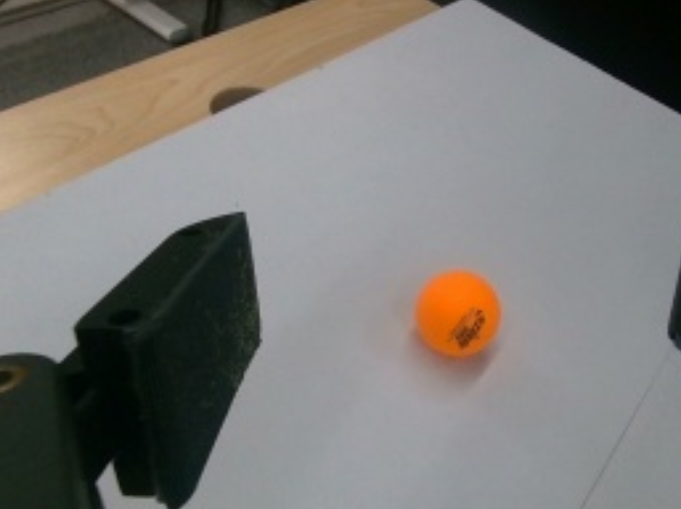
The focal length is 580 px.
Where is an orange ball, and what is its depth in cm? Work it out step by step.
Pixel: (459, 303)
Edge pixels: (458, 271), (458, 356)
Size in pixels = 356 - 271 = 85 px
Actual size: about 3.8 cm
Depth = focal length * actual size / size in pixels = 580 * 3.8 / 85 = 25.9 cm
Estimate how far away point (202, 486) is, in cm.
22.1
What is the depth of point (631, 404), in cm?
28.6
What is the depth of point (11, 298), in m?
0.255
